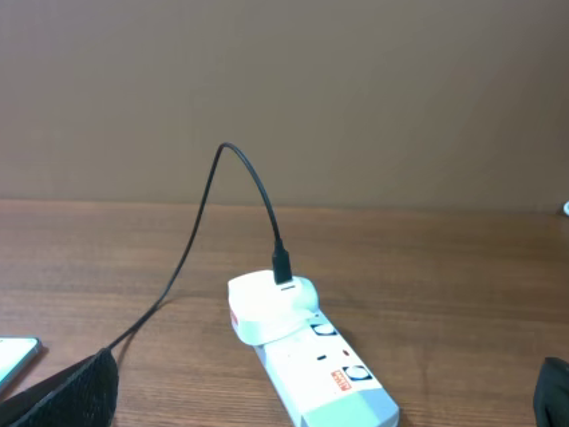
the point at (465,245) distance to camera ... 525 mm.
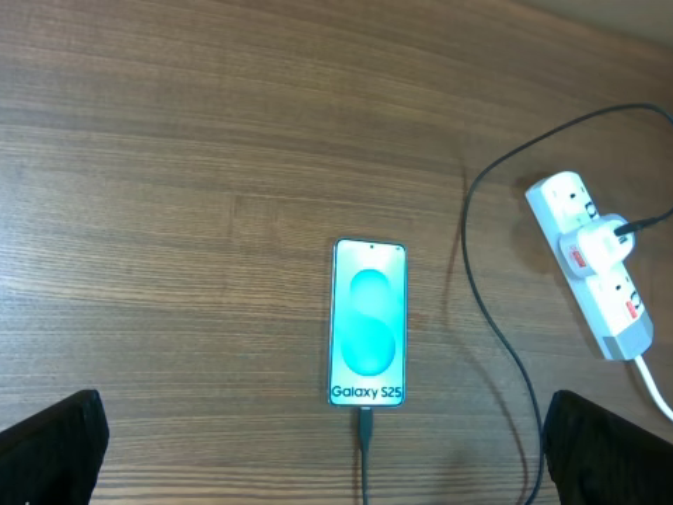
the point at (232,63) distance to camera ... 420 mm.
